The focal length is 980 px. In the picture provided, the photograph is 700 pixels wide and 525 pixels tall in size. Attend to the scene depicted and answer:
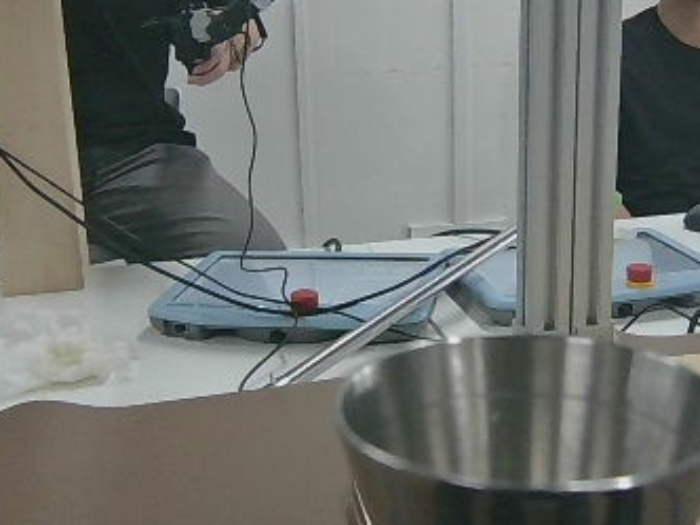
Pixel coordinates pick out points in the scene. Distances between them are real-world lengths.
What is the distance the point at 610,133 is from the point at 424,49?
1995mm

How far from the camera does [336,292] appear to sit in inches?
42.54

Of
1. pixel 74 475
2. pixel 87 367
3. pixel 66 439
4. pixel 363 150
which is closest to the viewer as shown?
pixel 74 475

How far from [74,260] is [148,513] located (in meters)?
0.740

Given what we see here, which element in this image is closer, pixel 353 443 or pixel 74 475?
pixel 353 443

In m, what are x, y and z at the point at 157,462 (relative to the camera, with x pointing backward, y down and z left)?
(-0.574, 0.113, 0.108)

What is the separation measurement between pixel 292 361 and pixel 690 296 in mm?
445

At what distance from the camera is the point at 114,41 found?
1.528m

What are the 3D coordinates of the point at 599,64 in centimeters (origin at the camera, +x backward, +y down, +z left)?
(-61.9, -12.8, -16.1)

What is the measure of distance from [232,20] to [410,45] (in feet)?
4.572

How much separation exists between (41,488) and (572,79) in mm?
395

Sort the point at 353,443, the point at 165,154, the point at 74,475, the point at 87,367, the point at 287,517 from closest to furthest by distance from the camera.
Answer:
1. the point at 353,443
2. the point at 287,517
3. the point at 74,475
4. the point at 87,367
5. the point at 165,154

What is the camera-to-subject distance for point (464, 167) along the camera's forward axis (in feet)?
8.791

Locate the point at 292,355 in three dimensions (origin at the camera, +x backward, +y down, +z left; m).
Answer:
(-0.979, 0.091, 0.056)

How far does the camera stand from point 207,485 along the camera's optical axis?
1.786 feet

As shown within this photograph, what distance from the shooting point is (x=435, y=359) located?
0.260m

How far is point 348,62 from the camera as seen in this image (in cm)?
253.1

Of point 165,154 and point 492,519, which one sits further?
point 165,154

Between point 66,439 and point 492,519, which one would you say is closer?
point 492,519

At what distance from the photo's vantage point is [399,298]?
3.392 ft

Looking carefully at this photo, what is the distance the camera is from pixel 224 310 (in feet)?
3.416

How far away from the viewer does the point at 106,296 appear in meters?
1.195

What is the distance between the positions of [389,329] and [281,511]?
0.486 metres
